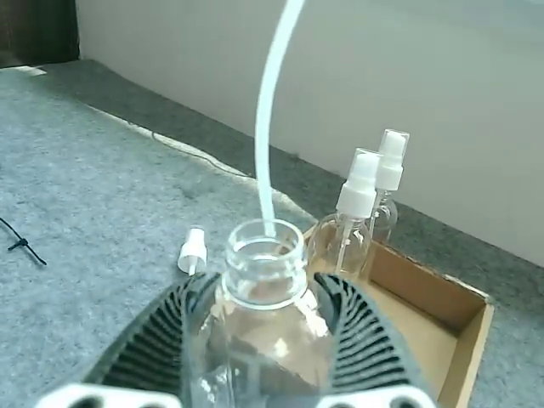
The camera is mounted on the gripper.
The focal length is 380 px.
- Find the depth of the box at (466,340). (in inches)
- From the viewpoint of this photo, the box at (466,340) is 11.4in away.
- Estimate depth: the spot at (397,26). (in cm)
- Measured from the camera, the spot at (397,26) is 40.4cm away.
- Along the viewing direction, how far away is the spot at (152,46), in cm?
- In this image, the depth of the spot at (152,46) is roughly 59.4cm.
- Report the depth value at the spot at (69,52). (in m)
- Measured from the camera, the spot at (69,52) is 0.671m away.
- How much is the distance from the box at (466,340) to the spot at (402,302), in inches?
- Going straight from the box at (466,340) to the spot at (402,302) covers 2.3in.
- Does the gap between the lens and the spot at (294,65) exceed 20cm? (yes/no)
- yes
